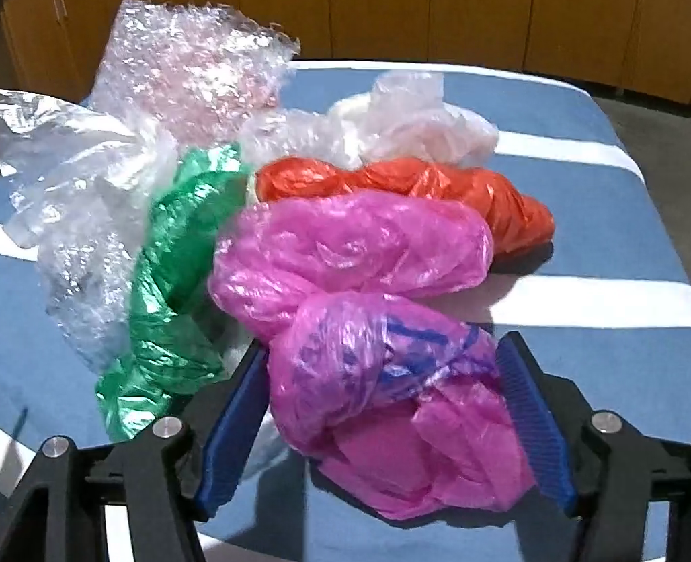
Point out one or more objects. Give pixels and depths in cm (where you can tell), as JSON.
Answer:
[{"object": "pale bag", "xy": [409, 124], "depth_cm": 15.7}, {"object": "blue-and-white striped table", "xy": [624, 271], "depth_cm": 17.5}, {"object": "clear bag", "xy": [73, 177]}, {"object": "orange bag", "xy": [456, 191]}, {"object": "green bag", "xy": [174, 298], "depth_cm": 14.3}]

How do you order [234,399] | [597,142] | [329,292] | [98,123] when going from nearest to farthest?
1. [234,399]
2. [329,292]
3. [98,123]
4. [597,142]

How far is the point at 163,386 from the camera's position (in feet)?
0.451

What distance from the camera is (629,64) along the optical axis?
118.5 cm

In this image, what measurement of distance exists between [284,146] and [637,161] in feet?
4.477

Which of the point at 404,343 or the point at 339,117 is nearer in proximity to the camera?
the point at 404,343

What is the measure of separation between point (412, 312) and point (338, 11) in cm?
160.4

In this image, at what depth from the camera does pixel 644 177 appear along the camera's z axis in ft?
3.341

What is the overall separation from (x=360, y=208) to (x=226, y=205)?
51 mm

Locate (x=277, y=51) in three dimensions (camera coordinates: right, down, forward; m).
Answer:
(-0.040, -0.126, 0.203)

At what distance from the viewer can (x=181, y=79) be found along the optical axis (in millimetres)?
194

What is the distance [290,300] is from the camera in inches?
4.31

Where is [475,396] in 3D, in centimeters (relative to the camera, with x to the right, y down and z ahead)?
(3.2, 3.0, 9.9)

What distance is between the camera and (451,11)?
4.078ft

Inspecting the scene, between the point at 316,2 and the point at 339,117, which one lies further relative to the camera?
the point at 316,2

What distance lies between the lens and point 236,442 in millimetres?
85

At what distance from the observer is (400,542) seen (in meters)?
0.115

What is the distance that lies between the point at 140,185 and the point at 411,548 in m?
0.169
